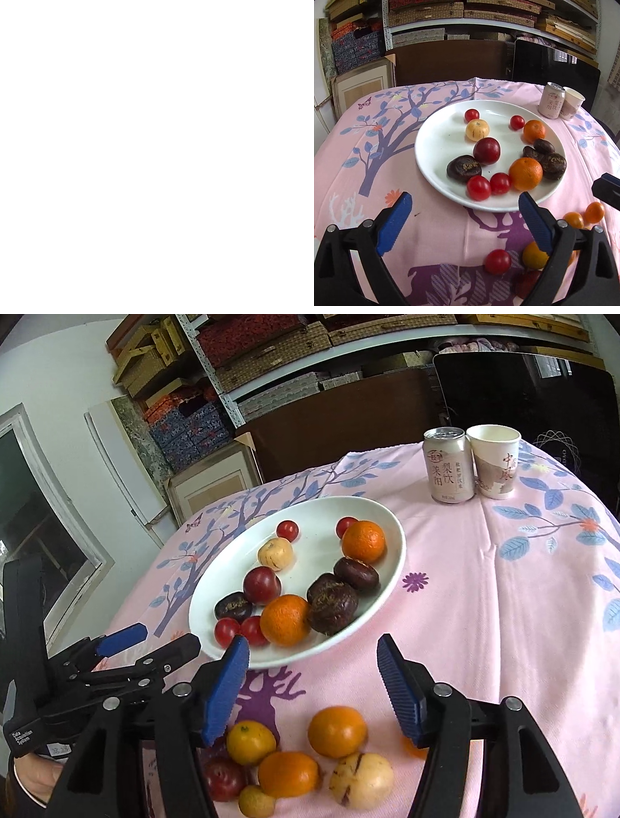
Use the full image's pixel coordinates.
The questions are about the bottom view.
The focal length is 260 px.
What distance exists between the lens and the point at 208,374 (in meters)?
0.910

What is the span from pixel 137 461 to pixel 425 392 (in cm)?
152.2

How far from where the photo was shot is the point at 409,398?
807 millimetres

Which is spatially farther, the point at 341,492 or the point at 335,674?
the point at 341,492

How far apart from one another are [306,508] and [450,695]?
0.329 meters

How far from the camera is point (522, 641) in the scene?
0.460ft

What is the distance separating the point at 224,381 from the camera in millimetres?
928

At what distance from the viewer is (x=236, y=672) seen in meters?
0.101

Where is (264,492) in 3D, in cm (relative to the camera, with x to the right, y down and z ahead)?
(-10.2, -16.3, 55.2)

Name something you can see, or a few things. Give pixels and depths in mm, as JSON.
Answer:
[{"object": "pink-clothed counter", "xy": [522, 603], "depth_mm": 161}]

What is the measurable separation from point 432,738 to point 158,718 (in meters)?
0.083

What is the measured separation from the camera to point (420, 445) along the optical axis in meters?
0.444

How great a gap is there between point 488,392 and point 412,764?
1.072 m

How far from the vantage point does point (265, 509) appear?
1.621 feet

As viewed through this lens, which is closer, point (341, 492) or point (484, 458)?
point (484, 458)

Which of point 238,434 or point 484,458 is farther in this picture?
point 238,434

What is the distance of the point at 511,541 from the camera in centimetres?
20.5

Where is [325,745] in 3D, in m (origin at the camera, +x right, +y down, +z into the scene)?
(0.009, 0.111, 0.133)
